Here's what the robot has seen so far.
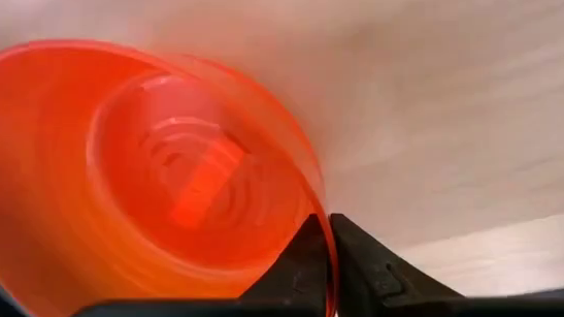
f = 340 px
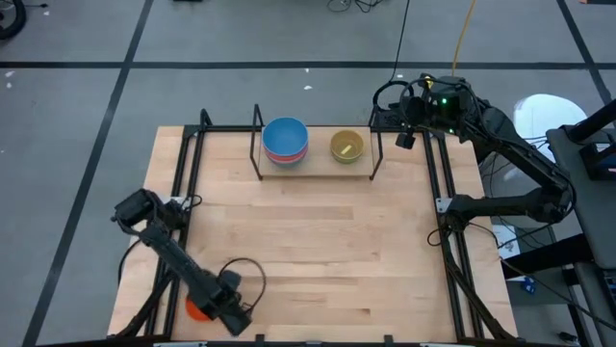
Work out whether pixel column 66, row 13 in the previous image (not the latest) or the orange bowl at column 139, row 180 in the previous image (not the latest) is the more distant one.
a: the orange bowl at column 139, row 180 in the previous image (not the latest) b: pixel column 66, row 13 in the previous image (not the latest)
a
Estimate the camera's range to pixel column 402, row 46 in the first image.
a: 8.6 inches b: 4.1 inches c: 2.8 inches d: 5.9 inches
b
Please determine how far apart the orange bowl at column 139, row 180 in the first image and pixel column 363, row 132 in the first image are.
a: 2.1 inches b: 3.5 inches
b
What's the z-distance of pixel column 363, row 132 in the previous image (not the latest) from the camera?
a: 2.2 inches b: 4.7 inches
b
